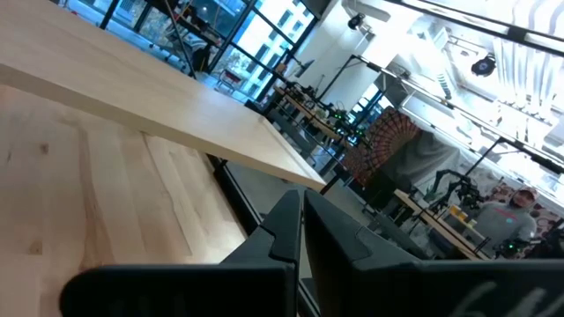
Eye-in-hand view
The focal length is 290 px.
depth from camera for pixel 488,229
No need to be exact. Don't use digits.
Two hundred thirty-five centimetres.
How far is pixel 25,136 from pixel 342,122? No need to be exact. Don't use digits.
Three hundred forty centimetres.
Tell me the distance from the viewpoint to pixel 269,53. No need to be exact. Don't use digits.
Three hundred eighty-two centimetres.
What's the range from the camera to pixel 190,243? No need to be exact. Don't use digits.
Thirty-five centimetres.
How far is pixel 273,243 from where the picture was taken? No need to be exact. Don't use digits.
Seven centimetres.
